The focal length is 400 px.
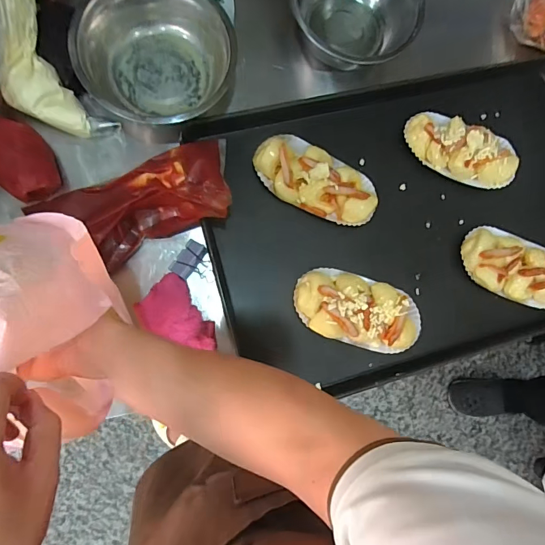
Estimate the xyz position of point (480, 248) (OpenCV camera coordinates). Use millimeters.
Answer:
(296, -34, 562)

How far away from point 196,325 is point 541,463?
5.024 feet

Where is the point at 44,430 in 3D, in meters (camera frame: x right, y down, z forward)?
(-0.145, 0.101, 0.257)

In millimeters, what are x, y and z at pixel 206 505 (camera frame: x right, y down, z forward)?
(-74, 263, 448)

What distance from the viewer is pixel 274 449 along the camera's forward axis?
0.895 feet

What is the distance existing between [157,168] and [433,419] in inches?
51.78

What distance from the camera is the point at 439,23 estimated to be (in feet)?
2.505

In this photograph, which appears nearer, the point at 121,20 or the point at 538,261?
the point at 121,20

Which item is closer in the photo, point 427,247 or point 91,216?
point 91,216

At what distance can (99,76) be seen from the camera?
553 mm

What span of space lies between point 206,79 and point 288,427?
1.663 ft

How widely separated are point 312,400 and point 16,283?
0.239m

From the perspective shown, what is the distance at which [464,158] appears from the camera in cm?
58.5

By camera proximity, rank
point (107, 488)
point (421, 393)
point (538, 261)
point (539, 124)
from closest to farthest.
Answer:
point (538, 261), point (539, 124), point (107, 488), point (421, 393)

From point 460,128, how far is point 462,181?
0.077m

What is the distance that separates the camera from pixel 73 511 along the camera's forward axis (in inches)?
49.13

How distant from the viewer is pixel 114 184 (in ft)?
1.675

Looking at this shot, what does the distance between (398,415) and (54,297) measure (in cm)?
131.3

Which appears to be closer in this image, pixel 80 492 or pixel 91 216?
pixel 91 216

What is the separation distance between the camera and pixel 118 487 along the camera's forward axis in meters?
1.255

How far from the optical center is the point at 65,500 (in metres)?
1.242

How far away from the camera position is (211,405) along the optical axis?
290mm

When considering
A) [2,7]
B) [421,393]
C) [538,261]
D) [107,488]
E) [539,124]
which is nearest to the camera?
[2,7]
